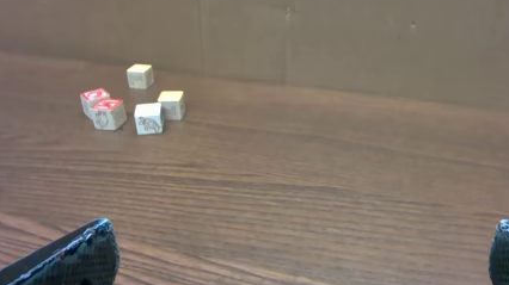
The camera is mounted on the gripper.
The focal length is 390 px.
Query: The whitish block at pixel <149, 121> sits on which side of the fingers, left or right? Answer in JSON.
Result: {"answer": "left"}
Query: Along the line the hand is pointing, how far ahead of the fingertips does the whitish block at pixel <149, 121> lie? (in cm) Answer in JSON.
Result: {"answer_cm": 35.6}
